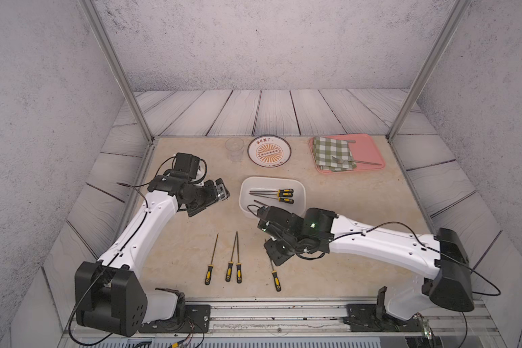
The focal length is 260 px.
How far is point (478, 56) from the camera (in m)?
0.779
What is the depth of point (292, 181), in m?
0.999
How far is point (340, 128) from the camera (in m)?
1.245
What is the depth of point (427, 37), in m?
0.917
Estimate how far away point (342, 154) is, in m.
1.148
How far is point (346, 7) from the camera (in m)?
0.844
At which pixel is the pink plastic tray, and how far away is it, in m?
(366, 154), 1.161 m
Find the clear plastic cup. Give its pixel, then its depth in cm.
(234, 146), 114.9 cm
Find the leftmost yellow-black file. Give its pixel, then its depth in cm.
(209, 276), 82.0 cm
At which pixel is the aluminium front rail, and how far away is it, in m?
(295, 319), 0.759 m
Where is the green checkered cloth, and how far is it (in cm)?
(324, 149), 116.7 cm
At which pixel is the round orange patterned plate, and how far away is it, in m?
(268, 150), 1.179 m
